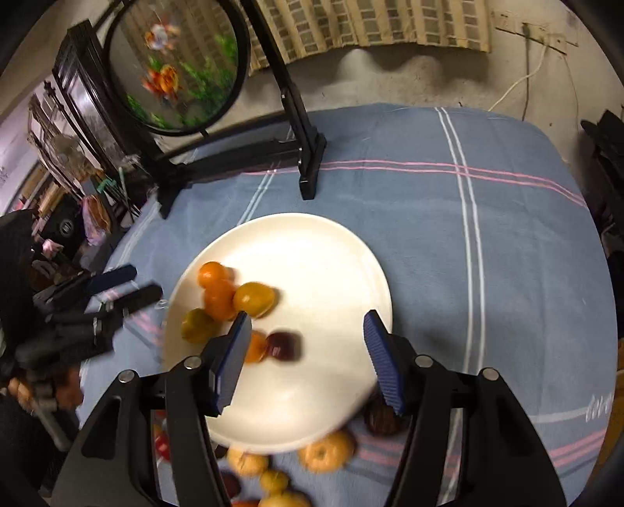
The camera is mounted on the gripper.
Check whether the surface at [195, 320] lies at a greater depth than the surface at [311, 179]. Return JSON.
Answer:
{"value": false}
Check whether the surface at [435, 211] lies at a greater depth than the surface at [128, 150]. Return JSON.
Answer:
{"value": false}
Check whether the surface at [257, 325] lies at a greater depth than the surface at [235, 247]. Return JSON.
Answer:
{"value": false}
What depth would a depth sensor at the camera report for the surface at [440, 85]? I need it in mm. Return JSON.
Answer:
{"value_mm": 630}
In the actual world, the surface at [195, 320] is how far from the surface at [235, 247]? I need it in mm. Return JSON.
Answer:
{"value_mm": 108}
